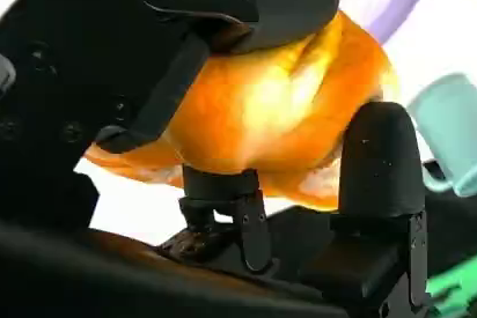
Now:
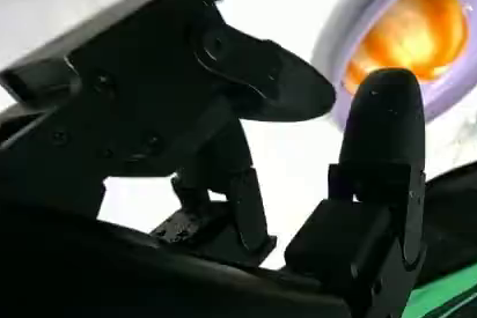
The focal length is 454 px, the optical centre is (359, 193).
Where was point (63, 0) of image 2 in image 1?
out of view
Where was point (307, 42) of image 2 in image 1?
out of view
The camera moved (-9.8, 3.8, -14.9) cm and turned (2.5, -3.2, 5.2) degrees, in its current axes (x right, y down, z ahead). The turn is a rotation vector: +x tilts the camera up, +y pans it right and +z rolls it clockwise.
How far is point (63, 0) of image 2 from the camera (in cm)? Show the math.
Same point in image 1: out of view, so can't triangulate
Depth by eye ≈ 21.9 cm
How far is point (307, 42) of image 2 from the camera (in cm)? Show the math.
Same point in image 1: out of view, so can't triangulate
Depth by eye ≈ 32.2 cm
